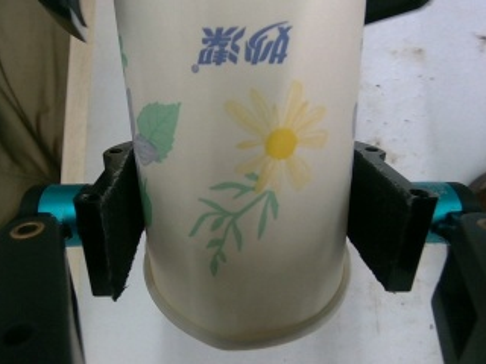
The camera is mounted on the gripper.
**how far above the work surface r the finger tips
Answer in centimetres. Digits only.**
7.6

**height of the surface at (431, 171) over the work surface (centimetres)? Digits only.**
0.0

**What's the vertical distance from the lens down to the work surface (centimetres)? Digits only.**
18.6

